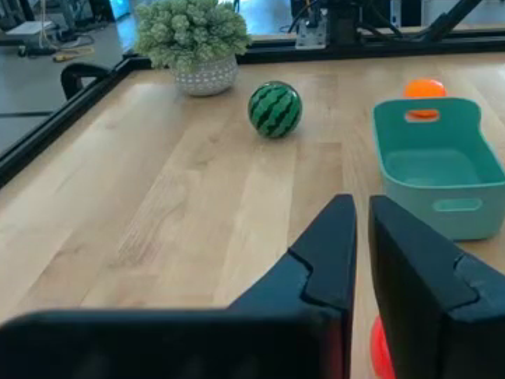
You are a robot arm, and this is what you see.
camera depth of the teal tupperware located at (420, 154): 45.9 cm
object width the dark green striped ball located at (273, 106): 6.0 cm
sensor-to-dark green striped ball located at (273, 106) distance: 49.0 cm
